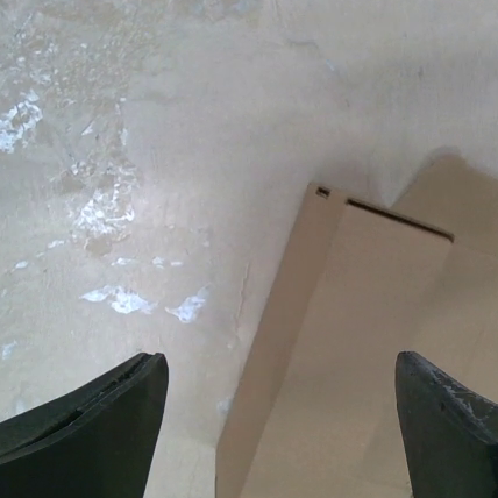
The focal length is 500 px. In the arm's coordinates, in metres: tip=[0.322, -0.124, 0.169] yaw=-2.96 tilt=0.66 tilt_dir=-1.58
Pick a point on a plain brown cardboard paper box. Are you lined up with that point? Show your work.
Plain brown cardboard paper box: at (361, 262)
Spot straight below the gripper: (253, 271)
Offset right in the picture ≈ 0.039 m
Offset up in the picture ≈ 0.020 m
Picture right, in the arm's axes = (cos(yaw), sin(yaw)) = (cos(-2.96), sin(-2.96)) = (-0.984, -0.181)
Picture up, in the arm's axes = (-sin(yaw), cos(yaw)) = (0.181, -0.984)
Move = offset right × picture right + offset up × picture up = 0.039 × (-0.984, -0.181) + 0.020 × (0.181, -0.984) = (-0.035, -0.027) m
Target = tip + move = (0.322, -0.124) + (-0.035, -0.027) = (0.287, -0.151) m
Distance to move = √((-0.035)² + (-0.027)²) = 0.044 m
Lined up (within 0.02 m)? 0.044 ≥ 0.02, so no
